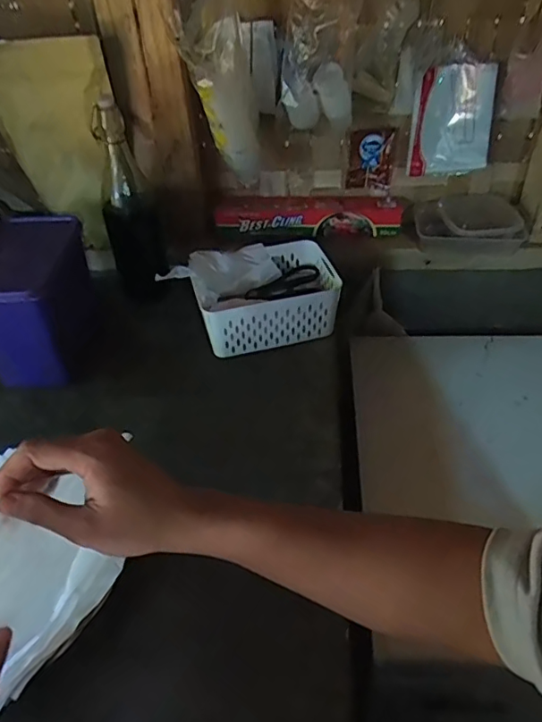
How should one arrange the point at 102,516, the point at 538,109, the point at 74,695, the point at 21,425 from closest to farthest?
the point at 102,516
the point at 74,695
the point at 21,425
the point at 538,109

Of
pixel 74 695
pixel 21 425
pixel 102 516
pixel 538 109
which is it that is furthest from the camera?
pixel 538 109

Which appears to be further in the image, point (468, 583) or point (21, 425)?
point (21, 425)

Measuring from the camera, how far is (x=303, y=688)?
466mm

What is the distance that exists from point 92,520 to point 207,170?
699mm

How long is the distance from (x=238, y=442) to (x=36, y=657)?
300 mm

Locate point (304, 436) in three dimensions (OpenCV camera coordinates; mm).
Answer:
(43, 96, 682)

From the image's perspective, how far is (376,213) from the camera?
0.889m

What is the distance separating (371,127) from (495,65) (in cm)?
19.4

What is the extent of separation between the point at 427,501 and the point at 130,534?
561 mm

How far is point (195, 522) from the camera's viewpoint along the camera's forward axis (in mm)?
356

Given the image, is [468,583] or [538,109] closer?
[468,583]

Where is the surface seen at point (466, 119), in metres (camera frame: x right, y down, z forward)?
(0.298, -0.369, 0.820)

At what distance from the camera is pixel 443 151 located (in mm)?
845

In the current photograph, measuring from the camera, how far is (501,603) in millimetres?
334

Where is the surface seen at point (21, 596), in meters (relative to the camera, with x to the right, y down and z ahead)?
(-0.214, 0.203, 0.462)

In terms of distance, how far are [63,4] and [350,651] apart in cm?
91.5

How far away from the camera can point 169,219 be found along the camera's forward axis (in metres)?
0.927

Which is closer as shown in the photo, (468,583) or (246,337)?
(468,583)

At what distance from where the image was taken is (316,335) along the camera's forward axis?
0.805 meters

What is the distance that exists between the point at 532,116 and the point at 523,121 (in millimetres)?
14

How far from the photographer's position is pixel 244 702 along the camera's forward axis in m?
0.454

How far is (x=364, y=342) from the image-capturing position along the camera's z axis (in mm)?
909
